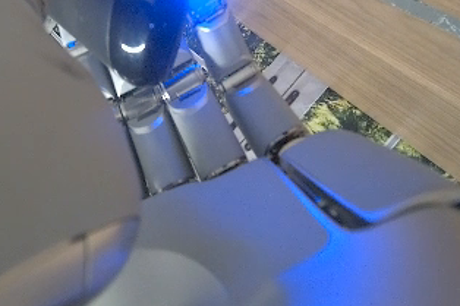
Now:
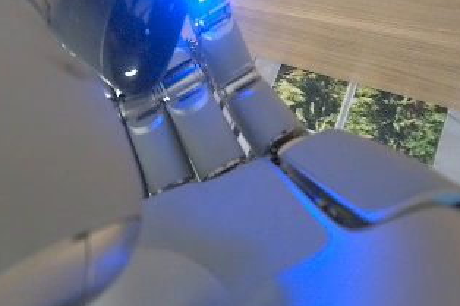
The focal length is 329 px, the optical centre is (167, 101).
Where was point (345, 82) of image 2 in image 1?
[388, 132]
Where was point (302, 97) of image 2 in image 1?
[337, 128]
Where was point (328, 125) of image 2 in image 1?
hidden
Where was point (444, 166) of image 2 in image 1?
hidden
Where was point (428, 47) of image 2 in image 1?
out of view
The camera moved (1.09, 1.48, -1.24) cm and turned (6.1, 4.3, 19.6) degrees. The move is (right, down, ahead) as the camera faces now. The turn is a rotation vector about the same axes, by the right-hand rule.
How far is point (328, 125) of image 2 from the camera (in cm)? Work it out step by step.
In image 1: hidden, so can't triangulate
Depth ≈ 48.4 cm
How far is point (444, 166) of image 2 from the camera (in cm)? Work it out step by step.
In image 1: hidden, so can't triangulate
Depth ≈ 40.4 cm
